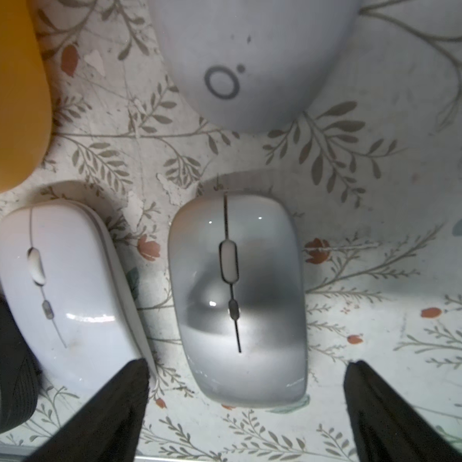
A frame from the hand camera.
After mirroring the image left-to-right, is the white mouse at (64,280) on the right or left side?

Right

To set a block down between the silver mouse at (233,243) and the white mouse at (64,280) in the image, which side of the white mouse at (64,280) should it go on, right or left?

Right

